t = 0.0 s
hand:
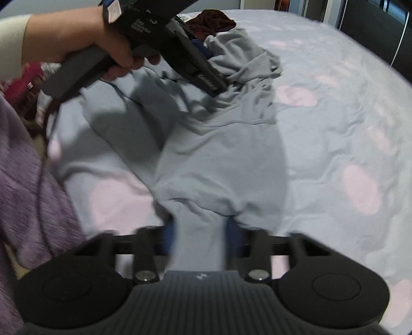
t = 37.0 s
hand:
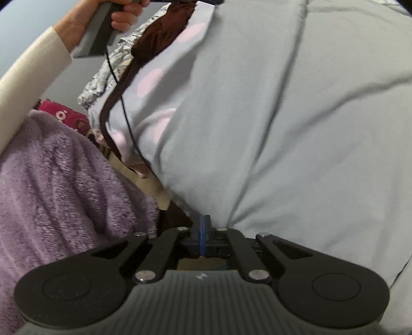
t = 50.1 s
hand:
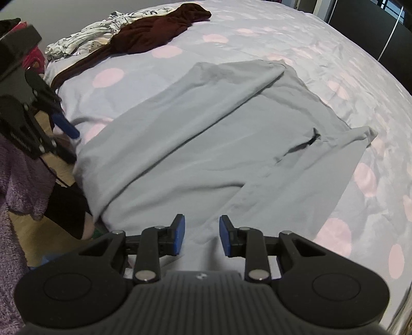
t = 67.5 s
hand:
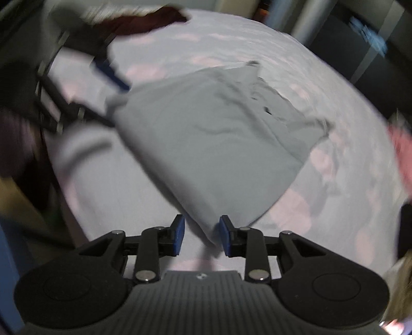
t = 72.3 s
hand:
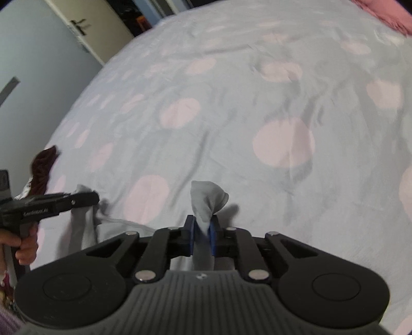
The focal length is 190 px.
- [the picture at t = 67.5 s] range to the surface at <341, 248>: 218 millimeters
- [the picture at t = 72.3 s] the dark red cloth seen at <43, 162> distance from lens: 465 millimeters
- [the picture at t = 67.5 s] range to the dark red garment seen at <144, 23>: 414 millimeters
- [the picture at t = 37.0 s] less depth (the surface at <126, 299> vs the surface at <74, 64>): the surface at <126, 299>
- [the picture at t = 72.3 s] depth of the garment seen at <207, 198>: 133 millimeters
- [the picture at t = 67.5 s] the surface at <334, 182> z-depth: 292 millimeters
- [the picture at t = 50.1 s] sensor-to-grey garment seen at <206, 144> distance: 266 millimeters
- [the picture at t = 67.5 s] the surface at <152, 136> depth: 214 millimeters
